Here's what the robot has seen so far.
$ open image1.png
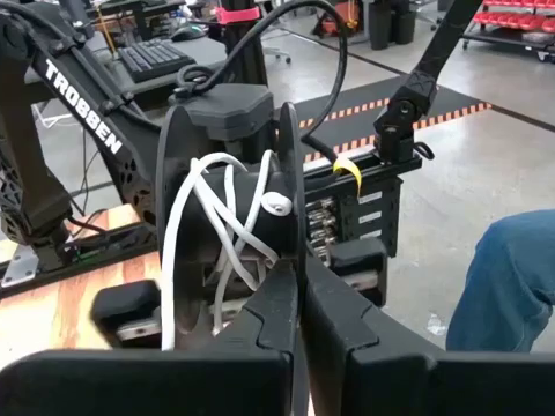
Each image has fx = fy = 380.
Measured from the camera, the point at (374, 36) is 3.97 m away.
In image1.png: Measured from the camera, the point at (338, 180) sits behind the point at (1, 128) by 0.26 m.
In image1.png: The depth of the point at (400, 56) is 3.71 m.
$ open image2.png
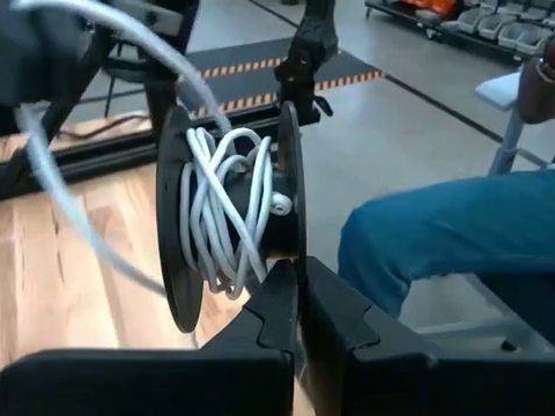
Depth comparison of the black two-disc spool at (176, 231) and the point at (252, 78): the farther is the point at (252, 78).
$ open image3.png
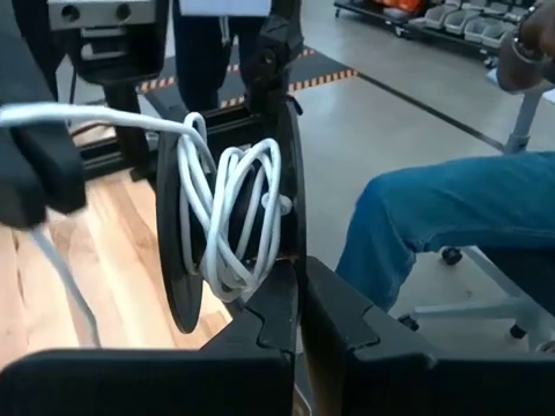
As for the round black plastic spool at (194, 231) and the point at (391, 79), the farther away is the point at (391, 79).
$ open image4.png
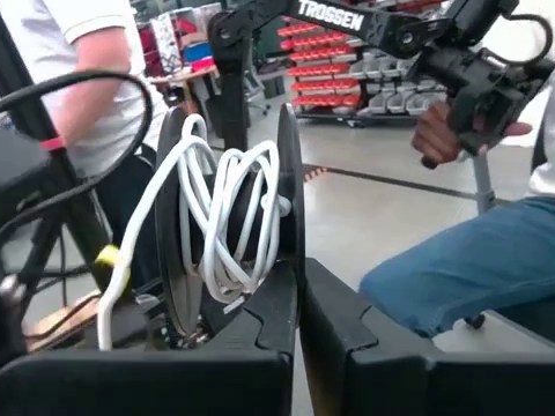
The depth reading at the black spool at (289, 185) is 0.11 m.
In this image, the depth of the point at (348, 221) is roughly 2.14 m.
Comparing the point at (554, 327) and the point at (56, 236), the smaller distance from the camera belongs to the point at (56, 236).
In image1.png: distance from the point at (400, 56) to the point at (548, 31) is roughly 1.19 m
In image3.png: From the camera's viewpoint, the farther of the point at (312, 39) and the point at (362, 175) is the point at (312, 39).
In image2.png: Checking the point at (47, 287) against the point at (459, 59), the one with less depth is the point at (47, 287).
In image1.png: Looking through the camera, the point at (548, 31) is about 2.90 m away.
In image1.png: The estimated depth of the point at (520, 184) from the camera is 1.78 m.
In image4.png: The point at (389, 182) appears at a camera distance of 2.48 m.
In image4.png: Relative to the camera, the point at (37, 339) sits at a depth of 0.61 m.
